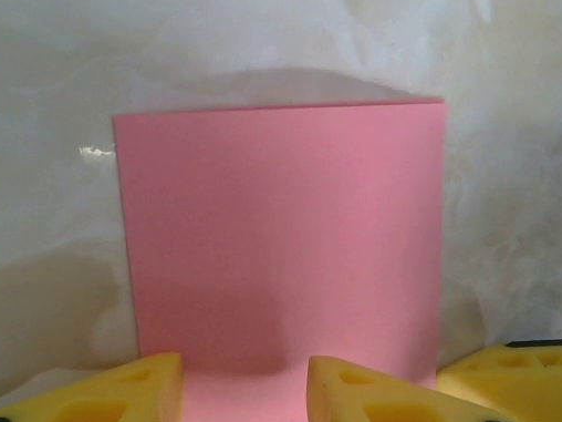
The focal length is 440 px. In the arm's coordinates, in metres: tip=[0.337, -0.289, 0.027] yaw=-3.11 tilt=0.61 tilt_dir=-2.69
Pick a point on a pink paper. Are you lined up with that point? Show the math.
Pink paper: at (285, 226)
Spot straight below the gripper: (221, 352)
Offset right in the image ≈ 0.018 m
Offset up in the image ≈ 0.028 m
Image right, in the arm's axes = (cos(yaw), sin(yaw)) = (cos(-3.11), sin(-3.11)) = (-1.000, -0.032)
Image up, in the arm's axes = (-sin(yaw), cos(yaw)) = (0.032, -1.000)
Move = offset right * image right + offset up * image up = 0.018 * (-1.000, -0.032) + 0.028 * (0.032, -1.000) = (-0.017, -0.029) m
New position = tip + move = (0.337, -0.289) + (-0.017, -0.029) = (0.320, -0.318) m
Length of the move = sqrt((-0.017)^2 + (-0.029)^2) = 0.034 m
Lined up (within 0.02 m)? 0.034 >= 0.02, so no
